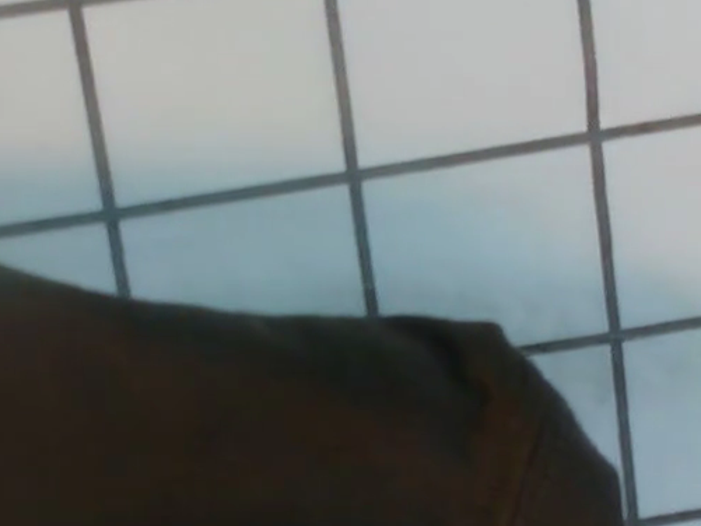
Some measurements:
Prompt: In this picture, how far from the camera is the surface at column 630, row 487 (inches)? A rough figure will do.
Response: 10

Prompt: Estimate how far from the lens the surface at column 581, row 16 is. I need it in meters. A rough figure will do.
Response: 0.24

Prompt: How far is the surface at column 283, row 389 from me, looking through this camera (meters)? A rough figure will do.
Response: 0.23

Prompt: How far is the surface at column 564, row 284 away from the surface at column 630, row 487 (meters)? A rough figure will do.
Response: 0.04

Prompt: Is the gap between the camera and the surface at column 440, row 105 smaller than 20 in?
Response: yes

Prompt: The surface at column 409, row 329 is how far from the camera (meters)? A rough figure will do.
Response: 0.23

